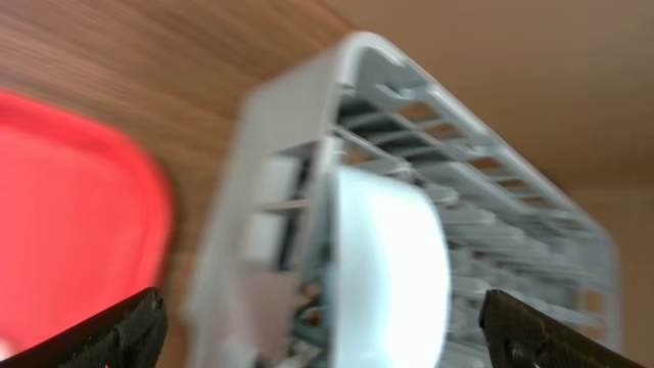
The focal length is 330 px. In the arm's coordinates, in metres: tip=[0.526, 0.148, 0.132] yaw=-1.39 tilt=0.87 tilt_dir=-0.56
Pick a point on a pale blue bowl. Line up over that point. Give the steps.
Pale blue bowl: at (388, 267)
Spot straight below the gripper: (183, 269)
Gap right in the image ≈ 0.044 m
Gap up in the image ≈ 0.008 m
Image right, in the arm's axes = (cos(yaw), sin(yaw)) = (cos(-1.39), sin(-1.39)) = (0.180, -0.984)
Image up, in the arm's axes = (-sin(yaw), cos(yaw)) = (0.984, 0.180)
Move = gap right × image right + gap up × image up = 0.044 × (0.180, -0.984) + 0.008 × (0.984, 0.180) = (0.016, -0.042) m
Target = tip + move = (0.526, 0.148) + (0.016, -0.042) = (0.542, 0.106) m
Distance to move = √(0.016² + (-0.042)²) = 0.045 m
Lined up already (within 0.02 m)? 0.045 ≥ 0.02, so no
